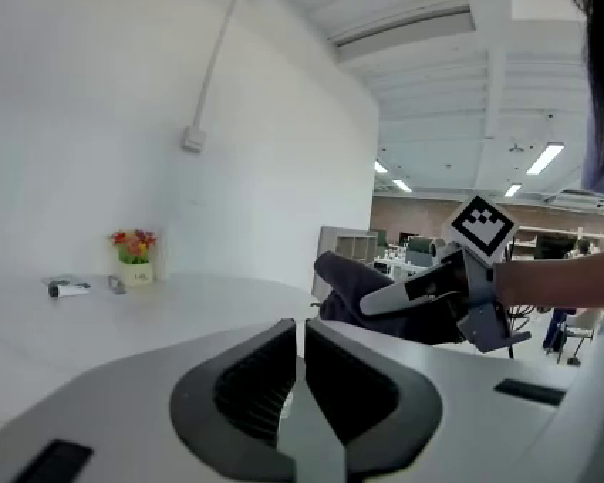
Tell me the distance from the viewpoint to point 358,178. Answer: 197.4 centimeters
Distance of point 240,260 from the lens? Answer: 111.4 centimeters
Find the distance between point 229,242 and the camera. Answer: 104.2 centimeters
How much distance separates the camera from point 296,26? Answer: 105.4 centimeters
Which is nearer in depth, point 392,132 or point 300,243? Answer: point 300,243
